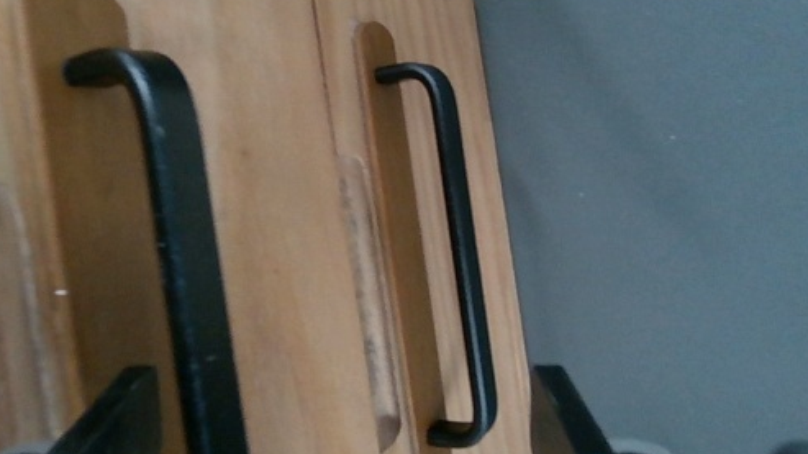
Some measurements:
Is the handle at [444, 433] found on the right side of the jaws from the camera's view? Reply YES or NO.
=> YES
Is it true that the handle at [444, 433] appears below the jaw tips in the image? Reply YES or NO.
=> YES
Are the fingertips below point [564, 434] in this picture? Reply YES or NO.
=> NO
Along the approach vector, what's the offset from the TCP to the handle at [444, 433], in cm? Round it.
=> 11 cm
